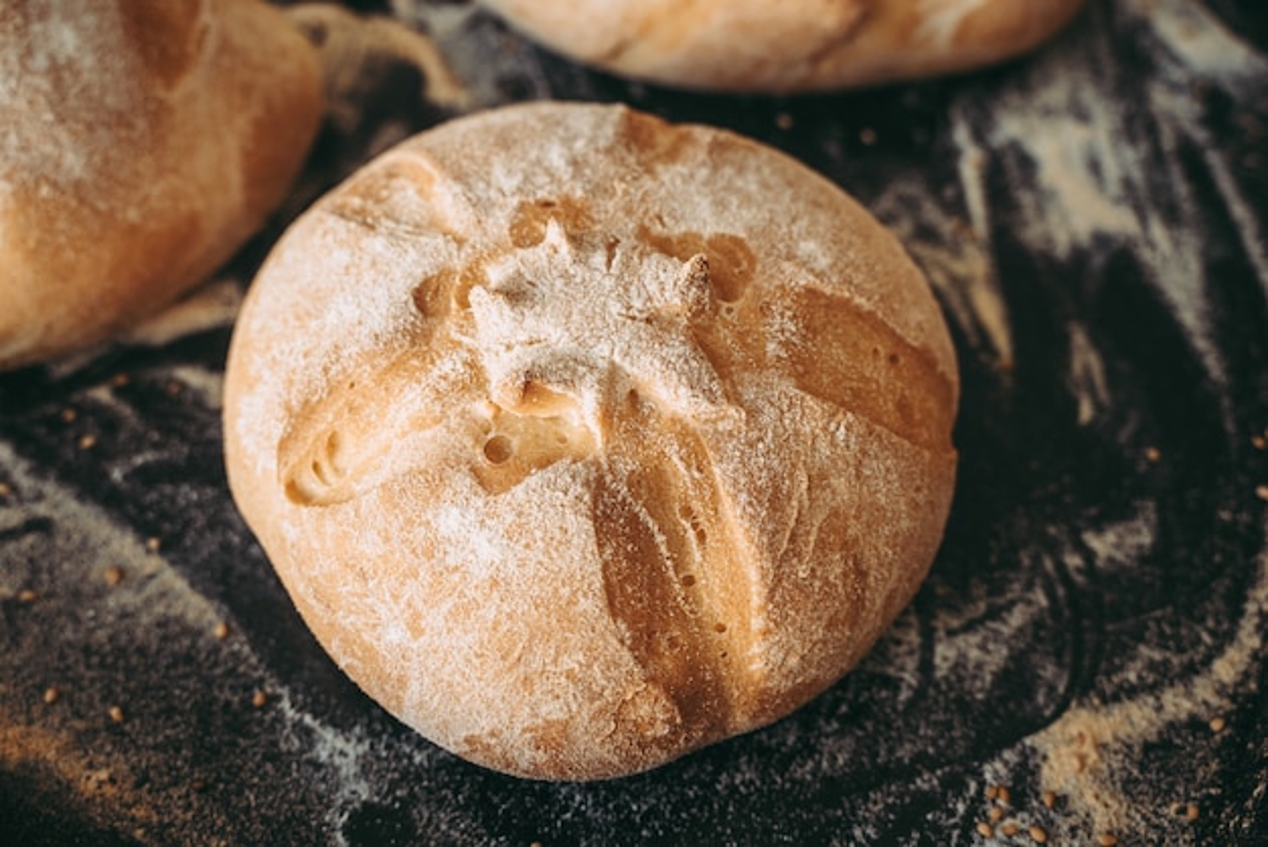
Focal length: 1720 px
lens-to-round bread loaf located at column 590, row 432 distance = 44.8 cm.
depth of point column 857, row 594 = 46.4 cm.
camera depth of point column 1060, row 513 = 54.4 cm.
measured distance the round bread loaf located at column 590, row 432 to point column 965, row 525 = 15.1 cm.
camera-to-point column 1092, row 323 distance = 57.9 cm.
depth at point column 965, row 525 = 54.1 cm.
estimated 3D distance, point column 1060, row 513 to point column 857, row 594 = 11.0 cm.
